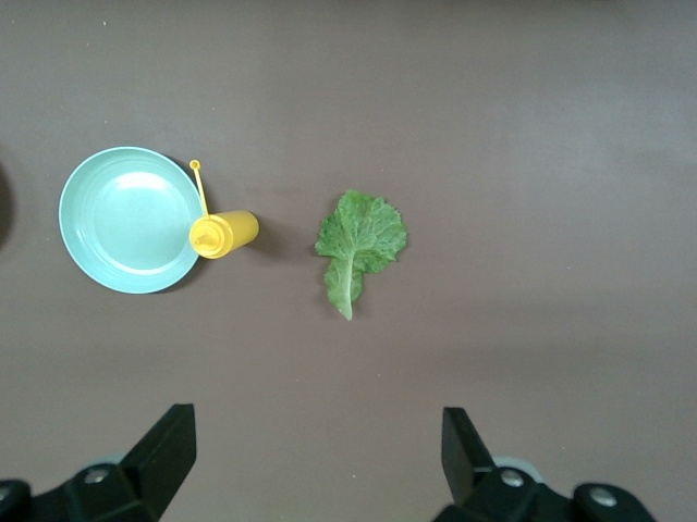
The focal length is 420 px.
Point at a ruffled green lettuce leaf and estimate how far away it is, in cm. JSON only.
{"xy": [361, 238], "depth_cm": 57.4}
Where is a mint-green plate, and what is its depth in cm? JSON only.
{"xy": [124, 219], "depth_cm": 58.0}
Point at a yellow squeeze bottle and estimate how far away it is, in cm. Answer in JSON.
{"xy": [222, 234], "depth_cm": 44.3}
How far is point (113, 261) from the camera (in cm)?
58.8
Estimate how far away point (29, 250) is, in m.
0.594
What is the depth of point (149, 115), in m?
0.566
